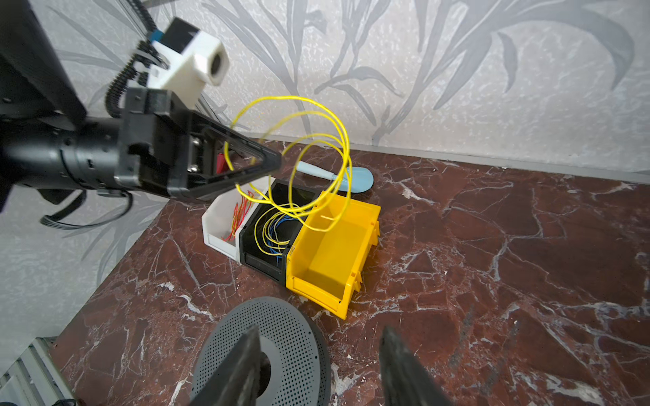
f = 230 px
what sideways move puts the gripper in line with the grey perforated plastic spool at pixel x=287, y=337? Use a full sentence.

With respect to the gripper tips, the lateral displacement of the grey perforated plastic spool at pixel x=287, y=337 is 4.0 cm to the left.

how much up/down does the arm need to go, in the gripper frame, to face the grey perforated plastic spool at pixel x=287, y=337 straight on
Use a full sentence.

The up/down move of the end effector in its own frame that lines it up with the grey perforated plastic spool at pixel x=287, y=337 is 23.0 cm down.

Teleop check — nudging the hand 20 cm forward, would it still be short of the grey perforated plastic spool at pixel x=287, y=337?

no

